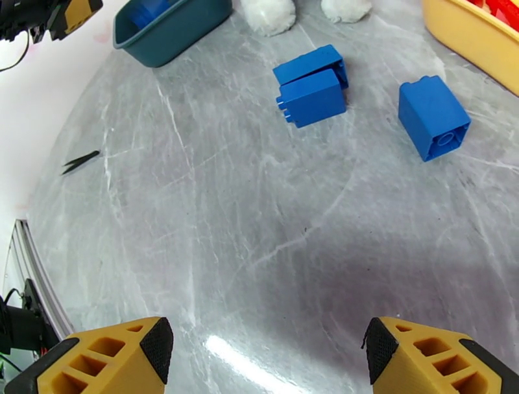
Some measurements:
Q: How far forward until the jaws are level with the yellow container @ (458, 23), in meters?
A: Approximately 0.110m
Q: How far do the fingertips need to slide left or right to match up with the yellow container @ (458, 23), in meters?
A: Right 0.137m
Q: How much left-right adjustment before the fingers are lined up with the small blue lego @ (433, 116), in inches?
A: Right 3.6in
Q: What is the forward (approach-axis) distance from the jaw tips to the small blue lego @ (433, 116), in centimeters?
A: Approximately 7.4cm
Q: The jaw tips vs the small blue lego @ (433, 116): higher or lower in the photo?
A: Lower
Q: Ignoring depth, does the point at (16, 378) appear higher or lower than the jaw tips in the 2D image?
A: Lower
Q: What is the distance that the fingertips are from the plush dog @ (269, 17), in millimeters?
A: Approximately 254mm
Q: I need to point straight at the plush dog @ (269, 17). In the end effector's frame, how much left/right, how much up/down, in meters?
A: Right 0.001m, then up 0.139m
